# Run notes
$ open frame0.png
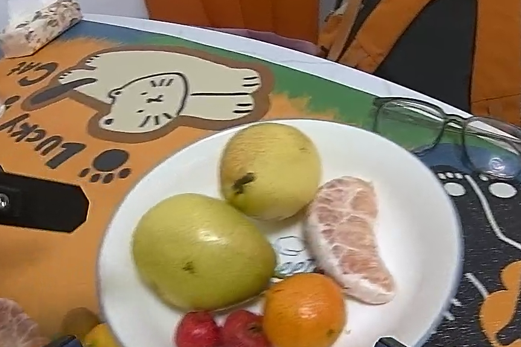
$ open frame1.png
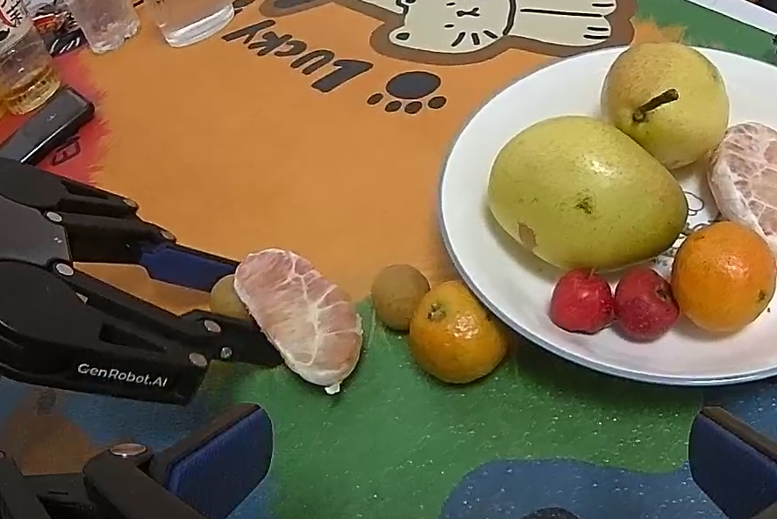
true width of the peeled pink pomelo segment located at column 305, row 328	3.7 centimeters
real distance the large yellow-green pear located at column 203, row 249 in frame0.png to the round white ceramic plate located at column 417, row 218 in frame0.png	12.6 centimeters
